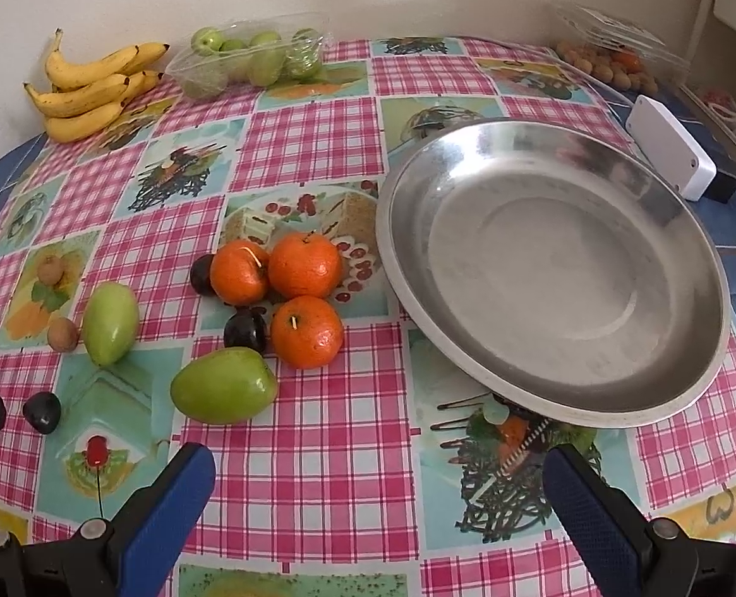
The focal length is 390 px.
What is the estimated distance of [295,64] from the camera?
1.144 feet

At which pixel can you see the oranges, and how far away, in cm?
(306, 265), 19.2 cm

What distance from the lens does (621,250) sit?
0.225 m

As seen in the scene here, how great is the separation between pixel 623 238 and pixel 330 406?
227 mm

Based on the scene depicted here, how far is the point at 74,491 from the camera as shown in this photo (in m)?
0.159

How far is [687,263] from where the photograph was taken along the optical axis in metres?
0.199

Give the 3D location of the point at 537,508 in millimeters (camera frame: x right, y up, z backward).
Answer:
(78, -95, -146)

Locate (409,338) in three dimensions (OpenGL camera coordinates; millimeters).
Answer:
(22, -21, -201)

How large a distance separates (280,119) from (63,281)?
242mm

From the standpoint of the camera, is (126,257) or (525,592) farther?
(126,257)

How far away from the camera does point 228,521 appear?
0.153 m

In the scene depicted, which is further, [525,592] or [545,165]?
[545,165]

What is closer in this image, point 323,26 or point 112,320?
point 112,320

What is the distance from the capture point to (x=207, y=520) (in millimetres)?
153

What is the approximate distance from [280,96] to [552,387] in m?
0.361

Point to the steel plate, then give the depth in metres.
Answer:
(555, 274), 0.217 metres

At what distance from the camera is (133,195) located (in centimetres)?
29.9

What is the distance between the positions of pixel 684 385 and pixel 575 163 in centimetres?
18.6

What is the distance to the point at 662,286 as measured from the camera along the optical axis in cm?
20.6
